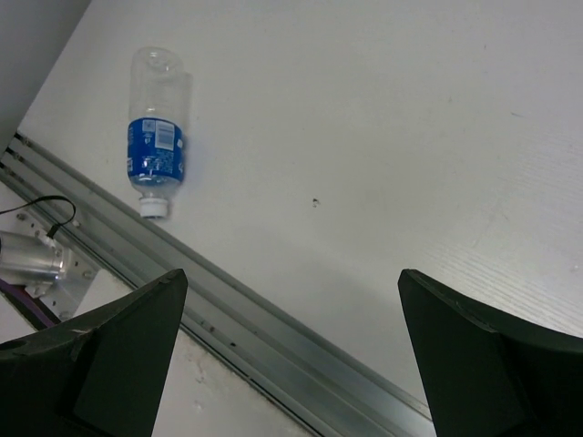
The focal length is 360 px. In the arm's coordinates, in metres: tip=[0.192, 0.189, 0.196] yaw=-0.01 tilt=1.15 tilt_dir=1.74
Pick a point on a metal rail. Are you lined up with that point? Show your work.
Metal rail: at (324, 389)
Spot straight below the gripper: (375, 301)
Gap right in the image ≈ -0.053 m
Gap up in the image ≈ -0.079 m
Image right, in the arm's axes = (cos(yaw), sin(yaw)) = (cos(-0.01), sin(-0.01)) = (1.000, -0.010)
Image up, in the arm's axes = (-sin(yaw), cos(yaw)) = (0.010, 1.000)
Move = gap right × image right + gap up × image up = -0.053 × (1.000, -0.010) + (-0.079) × (0.010, 1.000) = (-0.054, -0.078) m
Target = tip + move = (0.192, 0.189) + (-0.054, -0.078) = (0.138, 0.111) m
Length of the move = √((-0.054)² + (-0.078)²) = 0.095 m
Lined up (within 0.02 m)? 0.095 ≥ 0.02, so no
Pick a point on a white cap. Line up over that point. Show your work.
White cap: at (152, 207)
Spot straight below the gripper: (375, 301)
Gap right in the image ≈ -0.242 m
Gap up in the image ≈ 0.114 m
Image right, in the arm's axes = (cos(yaw), sin(yaw)) = (cos(-0.01), sin(-0.01)) = (1.000, -0.010)
Image up, in the arm's axes = (-sin(yaw), cos(yaw)) = (0.010, 1.000)
Move = gap right × image right + gap up × image up = -0.242 × (1.000, -0.010) + 0.114 × (0.010, 1.000) = (-0.241, 0.116) m
Target = tip + move = (0.192, 0.189) + (-0.241, 0.116) = (-0.049, 0.305) m
Length of the move = √((-0.241)² + 0.116²) = 0.267 m
Lined up before the move (within 0.02 m)? 0.267 ≥ 0.02, so no
